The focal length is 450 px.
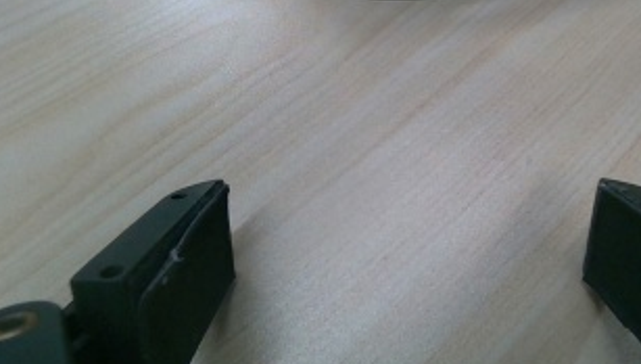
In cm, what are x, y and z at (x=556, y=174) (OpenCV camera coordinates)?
(7.7, -0.2, 14.2)

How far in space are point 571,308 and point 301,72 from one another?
12.0cm

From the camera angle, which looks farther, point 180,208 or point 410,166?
point 410,166

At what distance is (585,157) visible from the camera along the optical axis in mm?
144

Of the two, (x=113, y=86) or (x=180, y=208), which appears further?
(x=113, y=86)

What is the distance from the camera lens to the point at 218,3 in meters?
0.195

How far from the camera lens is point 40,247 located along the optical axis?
0.146 metres

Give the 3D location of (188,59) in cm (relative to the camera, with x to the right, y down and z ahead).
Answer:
(-5.0, -4.7, 18.0)

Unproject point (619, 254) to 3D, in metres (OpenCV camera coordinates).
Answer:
(0.059, 0.014, 0.084)

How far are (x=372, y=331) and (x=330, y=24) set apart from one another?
0.121 metres

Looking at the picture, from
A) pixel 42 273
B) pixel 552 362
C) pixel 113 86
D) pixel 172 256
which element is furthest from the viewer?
pixel 113 86

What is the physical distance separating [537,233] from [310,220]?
0.070 metres

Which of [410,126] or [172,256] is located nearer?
[172,256]

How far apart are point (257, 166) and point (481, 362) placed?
0.296ft

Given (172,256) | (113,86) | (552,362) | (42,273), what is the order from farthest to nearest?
(113,86) > (42,273) > (552,362) > (172,256)

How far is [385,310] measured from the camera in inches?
4.97

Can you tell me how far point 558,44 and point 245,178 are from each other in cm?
13.0

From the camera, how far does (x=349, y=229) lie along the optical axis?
13.9 cm

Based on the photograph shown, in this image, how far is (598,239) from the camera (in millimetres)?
92

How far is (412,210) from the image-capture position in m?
0.140

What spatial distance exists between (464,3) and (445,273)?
4.62 inches

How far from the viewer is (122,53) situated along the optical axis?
18.5 cm

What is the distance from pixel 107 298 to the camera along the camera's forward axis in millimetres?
69
